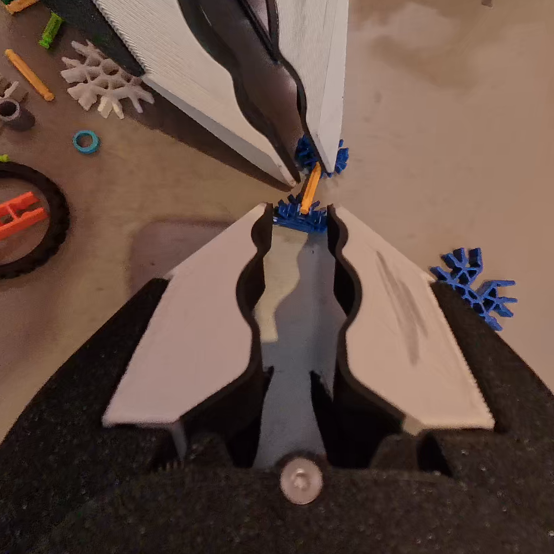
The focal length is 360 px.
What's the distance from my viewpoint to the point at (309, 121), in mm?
Approx. 117 millimetres
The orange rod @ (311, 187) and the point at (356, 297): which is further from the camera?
The orange rod @ (311, 187)
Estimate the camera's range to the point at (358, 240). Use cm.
Approx. 10.9 centimetres
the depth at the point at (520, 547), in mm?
Approx. 46 millimetres
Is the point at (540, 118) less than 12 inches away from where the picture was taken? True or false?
True
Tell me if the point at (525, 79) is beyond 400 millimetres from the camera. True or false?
False
